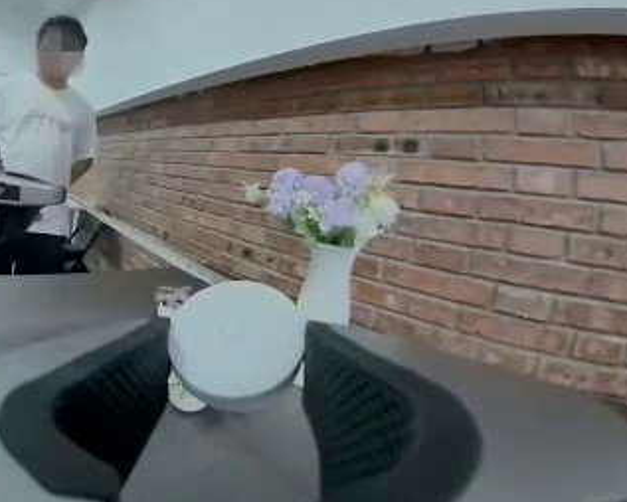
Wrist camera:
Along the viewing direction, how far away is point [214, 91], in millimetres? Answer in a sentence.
Relative to the camera, point [214, 91] sits at a depth of 1003 millimetres.
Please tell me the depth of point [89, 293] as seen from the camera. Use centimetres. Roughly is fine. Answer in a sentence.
From the viewpoint of this photo, point [89, 293] is 59 centimetres away.
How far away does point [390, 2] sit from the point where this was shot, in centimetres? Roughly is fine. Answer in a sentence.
The camera sees point [390, 2] at a depth of 51 centimetres.
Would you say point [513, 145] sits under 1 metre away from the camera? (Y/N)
Y.
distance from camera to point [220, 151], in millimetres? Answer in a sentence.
The distance between the lens and point [220, 151] is 1001 millimetres.
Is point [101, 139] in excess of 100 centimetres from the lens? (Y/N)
Y.
